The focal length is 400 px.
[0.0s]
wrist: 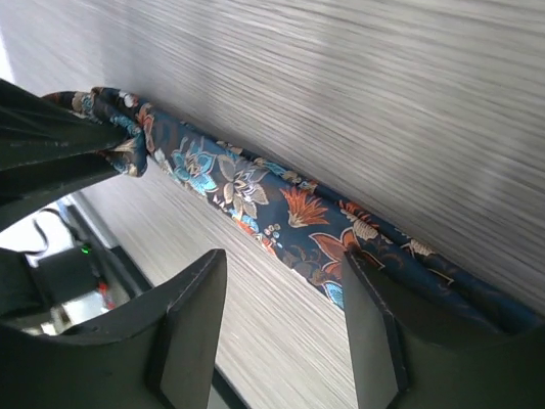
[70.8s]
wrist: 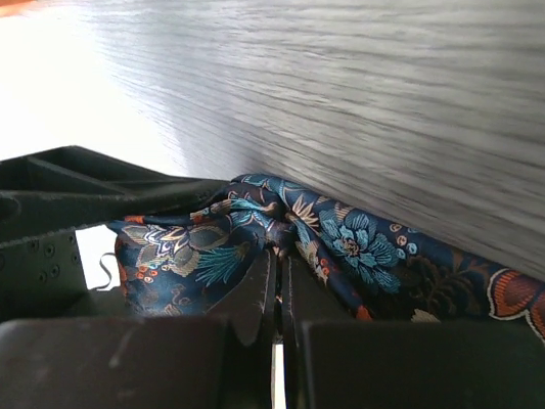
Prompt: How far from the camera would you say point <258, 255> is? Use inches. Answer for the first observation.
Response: 8.3

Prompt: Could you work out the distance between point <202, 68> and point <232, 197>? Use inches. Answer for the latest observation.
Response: 2.1

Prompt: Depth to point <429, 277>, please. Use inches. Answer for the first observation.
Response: 4.7

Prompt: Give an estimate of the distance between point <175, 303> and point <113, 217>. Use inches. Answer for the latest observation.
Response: 1.5

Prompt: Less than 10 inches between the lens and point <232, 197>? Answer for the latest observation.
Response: Yes

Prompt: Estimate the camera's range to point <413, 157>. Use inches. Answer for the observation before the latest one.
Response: 4.7

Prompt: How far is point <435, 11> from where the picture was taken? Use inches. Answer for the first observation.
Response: 4.0

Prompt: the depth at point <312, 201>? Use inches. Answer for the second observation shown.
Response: 5.1

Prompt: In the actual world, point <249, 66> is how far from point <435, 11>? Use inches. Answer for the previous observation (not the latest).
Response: 3.4

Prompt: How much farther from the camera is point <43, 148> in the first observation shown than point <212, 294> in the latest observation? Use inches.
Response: 3.0

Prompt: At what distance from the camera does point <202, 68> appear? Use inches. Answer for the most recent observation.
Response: 6.3

